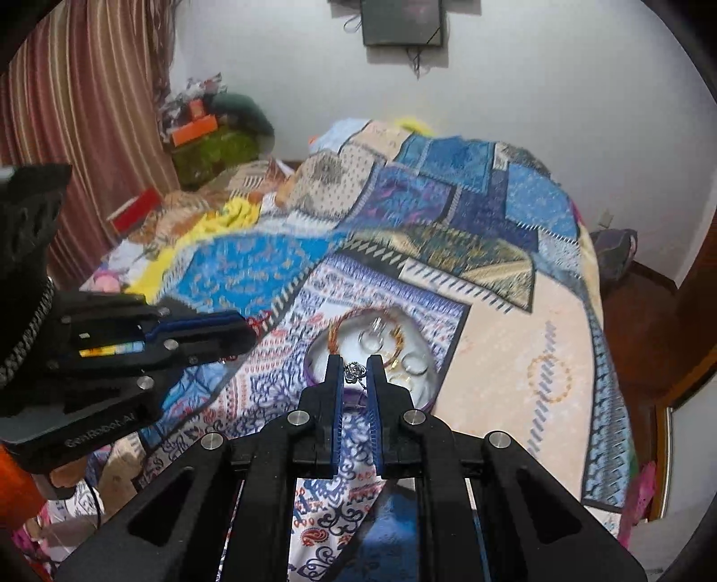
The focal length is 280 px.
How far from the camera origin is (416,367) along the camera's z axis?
0.682 ft

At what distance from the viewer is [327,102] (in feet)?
4.28

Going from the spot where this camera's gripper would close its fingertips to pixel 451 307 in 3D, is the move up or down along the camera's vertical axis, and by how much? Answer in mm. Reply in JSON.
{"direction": "up", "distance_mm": 24}

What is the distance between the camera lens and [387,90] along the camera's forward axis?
1.15 m

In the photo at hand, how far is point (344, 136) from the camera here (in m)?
0.68

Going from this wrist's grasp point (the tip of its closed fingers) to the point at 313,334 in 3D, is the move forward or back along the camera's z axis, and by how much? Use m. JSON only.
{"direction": "forward", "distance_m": 0.129}

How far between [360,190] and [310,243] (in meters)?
0.30

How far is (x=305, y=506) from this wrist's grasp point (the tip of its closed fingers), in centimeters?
11.0

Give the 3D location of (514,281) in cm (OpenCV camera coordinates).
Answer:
(20.0, -1.7, 29.2)

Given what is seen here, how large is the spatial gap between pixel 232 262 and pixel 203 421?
218 millimetres

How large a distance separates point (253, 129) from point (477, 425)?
1903 mm

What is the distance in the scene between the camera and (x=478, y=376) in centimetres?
22.1

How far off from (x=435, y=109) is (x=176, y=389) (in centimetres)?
151.2

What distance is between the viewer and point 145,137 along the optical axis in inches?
48.73

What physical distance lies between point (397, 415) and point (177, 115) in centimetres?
204.2

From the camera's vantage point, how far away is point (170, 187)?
1.52 metres

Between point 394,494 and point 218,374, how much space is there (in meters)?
0.18

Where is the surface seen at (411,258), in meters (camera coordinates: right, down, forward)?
(0.072, -0.044, 0.311)

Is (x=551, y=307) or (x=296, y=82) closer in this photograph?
(x=551, y=307)

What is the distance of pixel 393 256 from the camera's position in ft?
1.03

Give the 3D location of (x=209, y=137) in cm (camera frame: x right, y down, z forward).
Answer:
(-80.6, -92.2, 126.6)

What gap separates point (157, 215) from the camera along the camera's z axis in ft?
2.81

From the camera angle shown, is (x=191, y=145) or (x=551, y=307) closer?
(x=551, y=307)

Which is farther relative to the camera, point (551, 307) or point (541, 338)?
point (551, 307)

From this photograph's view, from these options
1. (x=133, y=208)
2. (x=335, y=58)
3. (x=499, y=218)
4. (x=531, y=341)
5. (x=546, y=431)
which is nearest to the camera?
(x=546, y=431)

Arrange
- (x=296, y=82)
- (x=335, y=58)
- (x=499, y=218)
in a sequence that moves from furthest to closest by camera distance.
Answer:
(x=296, y=82) > (x=335, y=58) > (x=499, y=218)

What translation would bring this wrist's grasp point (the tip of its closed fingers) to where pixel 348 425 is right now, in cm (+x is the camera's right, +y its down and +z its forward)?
(-0.1, 6.1, 6.4)
